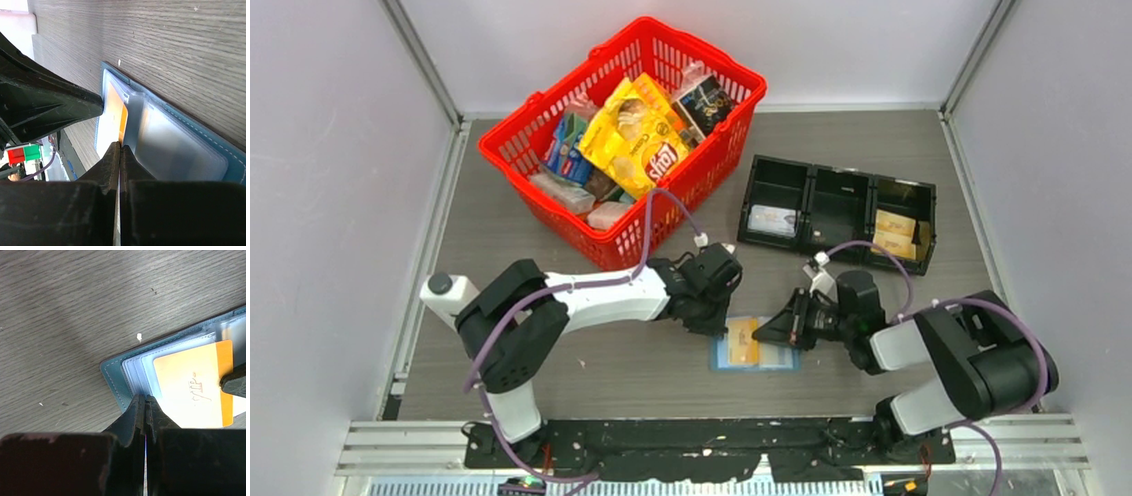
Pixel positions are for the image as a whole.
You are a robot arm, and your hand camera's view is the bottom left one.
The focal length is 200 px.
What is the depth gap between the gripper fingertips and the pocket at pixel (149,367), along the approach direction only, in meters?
Approximately 0.012 meters.

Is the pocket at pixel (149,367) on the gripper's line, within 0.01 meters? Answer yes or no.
No.

